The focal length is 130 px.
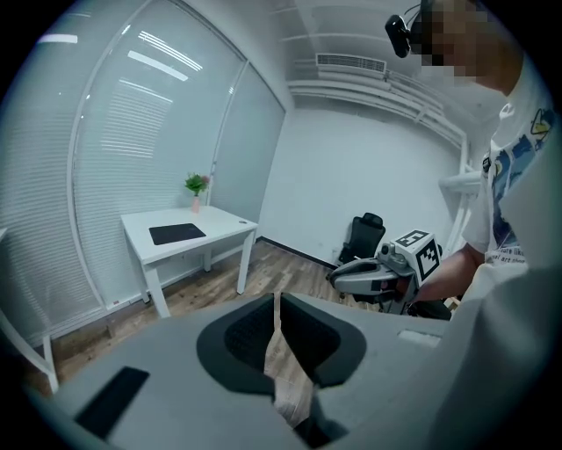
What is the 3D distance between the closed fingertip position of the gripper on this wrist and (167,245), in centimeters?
64.0

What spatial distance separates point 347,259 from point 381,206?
1.065m

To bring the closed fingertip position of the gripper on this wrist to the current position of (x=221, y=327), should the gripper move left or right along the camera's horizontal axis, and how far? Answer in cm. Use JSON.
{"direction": "left", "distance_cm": 4.0}

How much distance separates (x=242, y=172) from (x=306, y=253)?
5.785ft

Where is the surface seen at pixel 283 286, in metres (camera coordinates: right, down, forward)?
(0.016, 0.790, 1.578)

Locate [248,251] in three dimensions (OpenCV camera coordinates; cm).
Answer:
(-29.4, 24.6, 114.9)

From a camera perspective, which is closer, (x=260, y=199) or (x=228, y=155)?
(x=228, y=155)

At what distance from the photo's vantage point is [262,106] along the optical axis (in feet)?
4.646

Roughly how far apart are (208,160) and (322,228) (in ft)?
6.393

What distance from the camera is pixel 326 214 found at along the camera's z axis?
219.3 cm

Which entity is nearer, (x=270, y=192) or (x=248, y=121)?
(x=248, y=121)

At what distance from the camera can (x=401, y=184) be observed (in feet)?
5.645

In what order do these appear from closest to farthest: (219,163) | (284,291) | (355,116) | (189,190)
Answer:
(189,190), (219,163), (284,291), (355,116)

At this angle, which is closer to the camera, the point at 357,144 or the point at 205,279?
the point at 205,279

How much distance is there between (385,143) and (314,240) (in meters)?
2.103

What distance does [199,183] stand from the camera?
2.833 ft

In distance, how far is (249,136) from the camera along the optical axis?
146.0 centimetres

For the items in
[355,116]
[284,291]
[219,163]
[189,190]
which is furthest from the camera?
[355,116]

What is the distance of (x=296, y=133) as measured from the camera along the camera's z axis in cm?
209.6

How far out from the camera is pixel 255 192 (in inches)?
79.24

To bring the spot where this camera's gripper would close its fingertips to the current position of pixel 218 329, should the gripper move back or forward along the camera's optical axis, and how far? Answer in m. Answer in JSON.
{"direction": "back", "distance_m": 0.056}

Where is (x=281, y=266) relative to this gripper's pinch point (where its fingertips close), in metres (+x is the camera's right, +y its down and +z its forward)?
(-0.016, 0.607, 1.891)

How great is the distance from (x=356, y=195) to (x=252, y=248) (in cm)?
198.2

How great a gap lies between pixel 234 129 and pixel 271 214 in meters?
1.564

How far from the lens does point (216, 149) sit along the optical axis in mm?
1110

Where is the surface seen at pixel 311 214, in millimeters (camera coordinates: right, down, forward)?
(510, -163, 2271)

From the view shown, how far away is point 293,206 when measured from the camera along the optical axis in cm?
232.8
